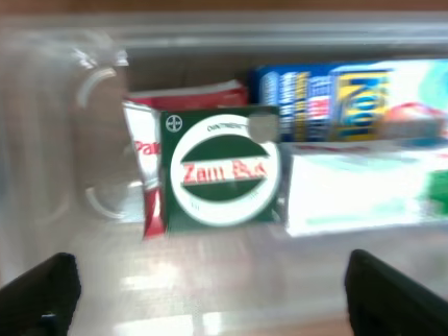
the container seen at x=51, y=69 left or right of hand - Left.
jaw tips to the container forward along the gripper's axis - 14.1cm.
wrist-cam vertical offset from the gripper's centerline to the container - Up 2.4cm.
